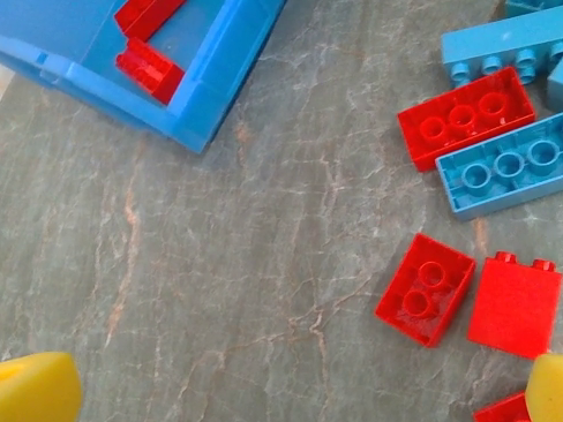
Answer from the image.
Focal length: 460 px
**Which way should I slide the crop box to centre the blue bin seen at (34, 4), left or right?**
Left.

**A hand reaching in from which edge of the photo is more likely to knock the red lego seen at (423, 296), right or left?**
Right.

